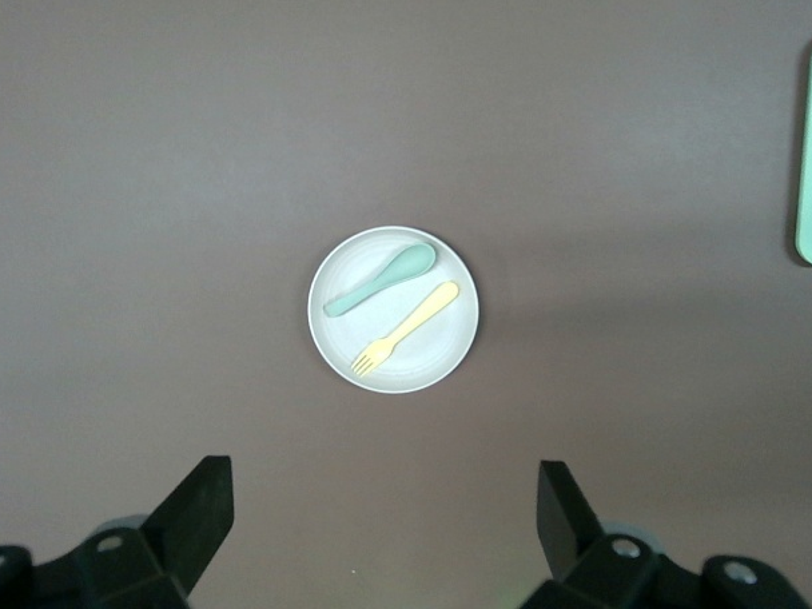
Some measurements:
(1) What's the hand-relative offset to the teal spoon seen at (417,258) in mm? Positive means right and up and forward.
Solution: 7, 65, 442
